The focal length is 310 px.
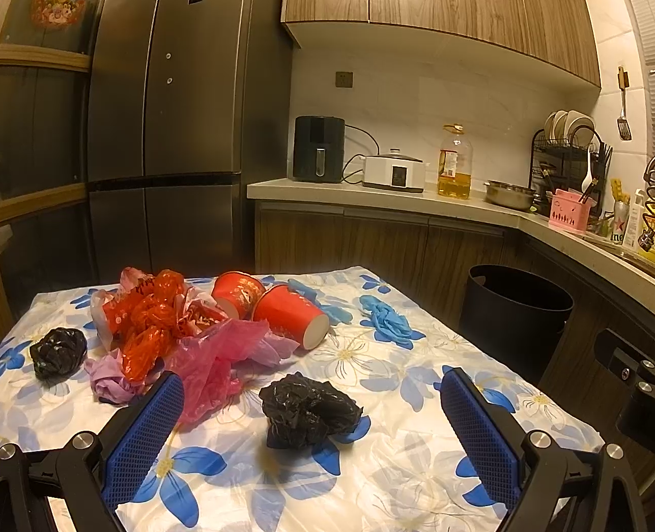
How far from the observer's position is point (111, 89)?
860 mm

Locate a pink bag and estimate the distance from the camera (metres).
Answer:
(221,357), 0.279 metres

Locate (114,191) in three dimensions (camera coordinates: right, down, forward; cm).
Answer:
(-81.6, -30.6, 99.2)

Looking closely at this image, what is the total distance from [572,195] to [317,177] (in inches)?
40.05

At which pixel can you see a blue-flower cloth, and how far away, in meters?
(262, 505), 0.182 meters

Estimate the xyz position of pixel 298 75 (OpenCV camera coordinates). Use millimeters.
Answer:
(-136, -995, 1412)

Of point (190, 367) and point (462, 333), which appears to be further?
point (462, 333)

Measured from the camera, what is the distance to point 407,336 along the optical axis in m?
0.452

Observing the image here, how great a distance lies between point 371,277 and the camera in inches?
28.52

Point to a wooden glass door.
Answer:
[23,123]

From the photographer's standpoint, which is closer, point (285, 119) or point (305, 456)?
point (305, 456)

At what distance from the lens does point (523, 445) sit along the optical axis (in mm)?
62

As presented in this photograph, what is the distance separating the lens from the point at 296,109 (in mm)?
1470

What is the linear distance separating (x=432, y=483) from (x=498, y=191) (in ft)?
4.534

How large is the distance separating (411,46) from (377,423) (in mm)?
1571

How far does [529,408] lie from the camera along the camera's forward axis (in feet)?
0.999

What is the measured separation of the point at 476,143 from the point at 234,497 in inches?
67.02

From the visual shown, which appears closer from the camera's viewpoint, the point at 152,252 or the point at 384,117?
the point at 152,252

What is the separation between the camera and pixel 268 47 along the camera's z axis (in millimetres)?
1013

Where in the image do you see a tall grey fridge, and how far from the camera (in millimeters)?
(180, 123), 886 millimeters

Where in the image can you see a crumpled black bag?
(308, 411)

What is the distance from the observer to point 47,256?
36.13 inches
